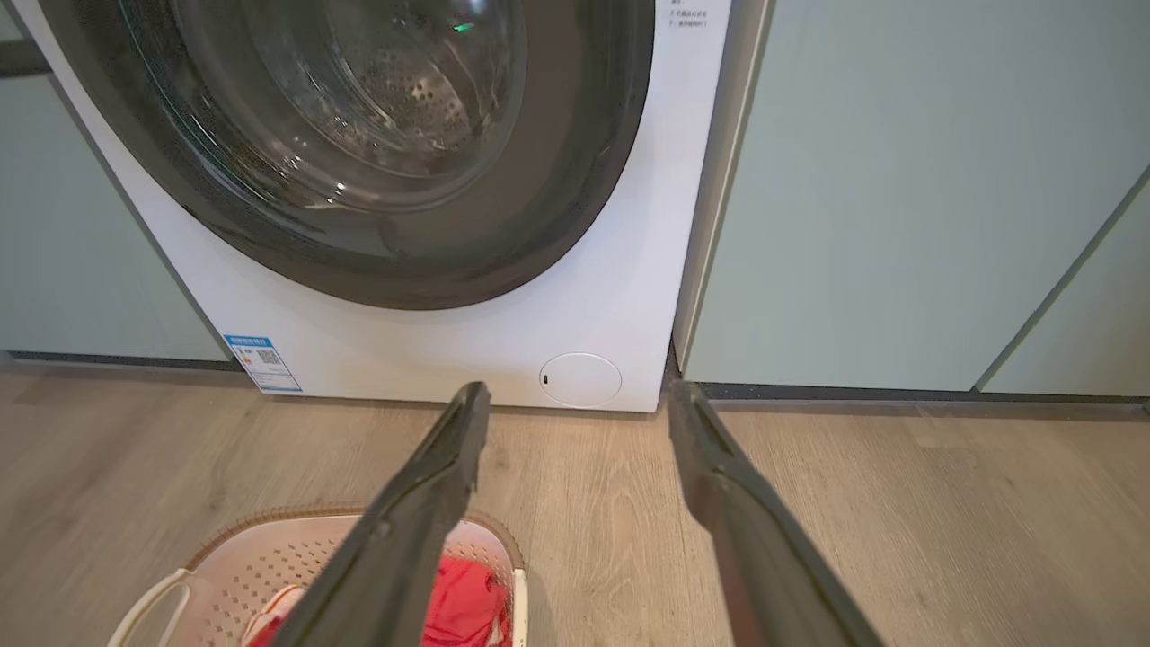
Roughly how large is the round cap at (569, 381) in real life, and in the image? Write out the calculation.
Physical span ≈ 11.0 cm
Endpoints: (541, 381), (621, 381)
Span in pixels = 621 − 541 = 80 px
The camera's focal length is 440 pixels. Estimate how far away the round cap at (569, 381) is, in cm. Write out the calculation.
Depth = focal length × physical span ÷ span in pixels = 440 × 11.0 ÷ 80 = 60.5 cm
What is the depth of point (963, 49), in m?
0.360
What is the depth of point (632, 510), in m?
0.563
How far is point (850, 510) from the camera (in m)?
0.567
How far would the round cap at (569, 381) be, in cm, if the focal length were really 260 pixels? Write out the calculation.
Depth = focal length × physical span ÷ span in pixels = 260 × 11.0 ÷ 80 = 35.8 cm
